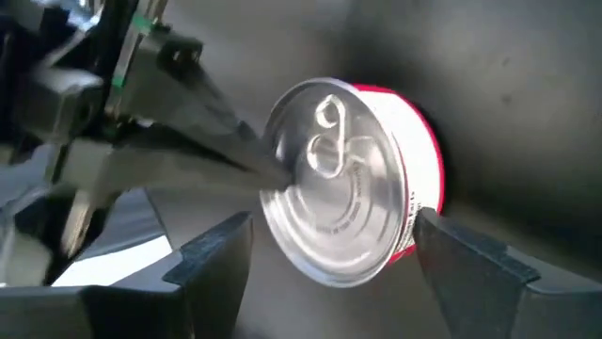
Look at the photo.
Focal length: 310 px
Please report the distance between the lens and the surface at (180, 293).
Its depth is about 56 mm.

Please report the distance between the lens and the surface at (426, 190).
Its depth is about 119 mm.

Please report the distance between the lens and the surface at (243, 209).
Its depth is about 265 mm.

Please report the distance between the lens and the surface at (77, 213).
Its depth is about 127 mm.

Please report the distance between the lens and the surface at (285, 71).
Its depth is about 201 mm.

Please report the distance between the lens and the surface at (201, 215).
Its depth is about 332 mm.

